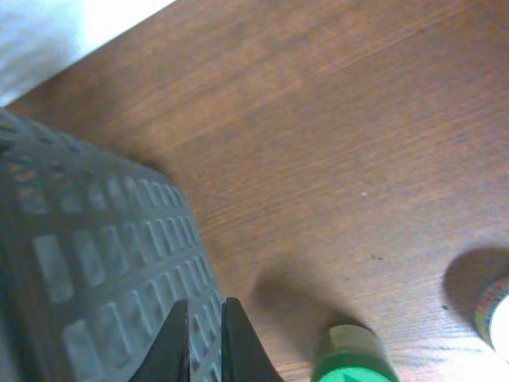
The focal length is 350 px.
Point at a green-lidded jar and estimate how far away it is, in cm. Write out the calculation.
Pixel: (349, 351)
Edges: (316, 353), (384, 353)
Span in the image = 384 − 316 = 68 px
Real span ≈ 5.2 cm
Distance from the camera = focal length × real span ÷ span in the image = 350 × 5.2 ÷ 68 = 26.8 cm
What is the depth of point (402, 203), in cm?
30.4
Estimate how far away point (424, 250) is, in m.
0.299
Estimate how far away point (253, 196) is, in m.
0.346
